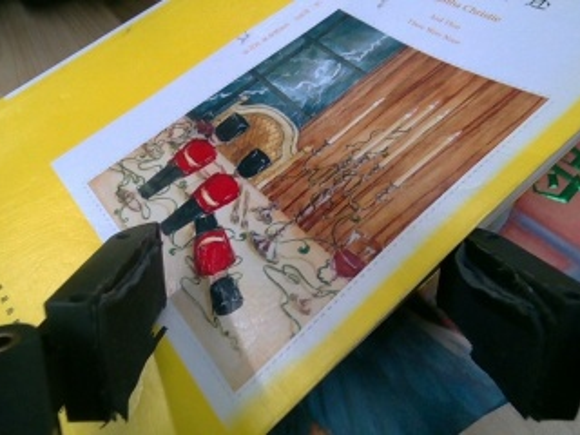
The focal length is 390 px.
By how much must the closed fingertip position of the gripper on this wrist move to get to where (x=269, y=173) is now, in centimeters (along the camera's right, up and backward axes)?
(-0.8, 2.2, -0.2)

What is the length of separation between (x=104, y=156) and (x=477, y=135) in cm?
11.7

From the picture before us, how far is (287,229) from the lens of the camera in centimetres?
10.0

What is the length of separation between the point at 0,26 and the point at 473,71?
0.303 meters

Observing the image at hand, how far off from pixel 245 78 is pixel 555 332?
12.3 cm

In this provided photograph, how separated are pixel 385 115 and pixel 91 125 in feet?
0.342

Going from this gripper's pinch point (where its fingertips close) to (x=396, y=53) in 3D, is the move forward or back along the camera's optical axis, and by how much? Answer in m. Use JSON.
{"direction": "forward", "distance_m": 0.031}

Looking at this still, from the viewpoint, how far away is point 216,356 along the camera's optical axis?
8.7 cm

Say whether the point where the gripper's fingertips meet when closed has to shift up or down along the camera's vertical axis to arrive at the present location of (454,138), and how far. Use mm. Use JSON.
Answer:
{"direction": "up", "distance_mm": 31}

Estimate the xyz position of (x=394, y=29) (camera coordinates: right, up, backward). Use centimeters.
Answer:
(4.0, 7.2, -15.3)

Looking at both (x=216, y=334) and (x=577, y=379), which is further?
(x=216, y=334)

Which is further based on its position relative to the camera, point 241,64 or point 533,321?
point 241,64

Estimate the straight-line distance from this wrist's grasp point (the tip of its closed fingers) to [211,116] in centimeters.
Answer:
5.7

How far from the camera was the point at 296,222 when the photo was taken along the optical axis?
101mm

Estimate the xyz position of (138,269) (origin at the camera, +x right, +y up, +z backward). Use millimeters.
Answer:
(-30, -10, -76)

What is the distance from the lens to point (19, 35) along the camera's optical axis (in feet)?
0.836

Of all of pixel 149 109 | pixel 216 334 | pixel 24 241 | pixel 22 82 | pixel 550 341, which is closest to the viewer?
pixel 550 341

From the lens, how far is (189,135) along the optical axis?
131 millimetres

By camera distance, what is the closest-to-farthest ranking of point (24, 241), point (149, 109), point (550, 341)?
point (550, 341) < point (24, 241) < point (149, 109)

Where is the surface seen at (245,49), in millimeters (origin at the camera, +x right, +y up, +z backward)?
(-18, 68, -159)

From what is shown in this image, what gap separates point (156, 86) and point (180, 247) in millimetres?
81

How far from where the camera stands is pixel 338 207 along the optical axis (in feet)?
0.334

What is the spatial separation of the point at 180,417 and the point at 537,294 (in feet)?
0.242

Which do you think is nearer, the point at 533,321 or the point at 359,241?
the point at 533,321

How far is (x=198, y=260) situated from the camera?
101 millimetres

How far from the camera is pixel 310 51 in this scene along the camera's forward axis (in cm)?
15.2

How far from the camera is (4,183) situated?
126mm
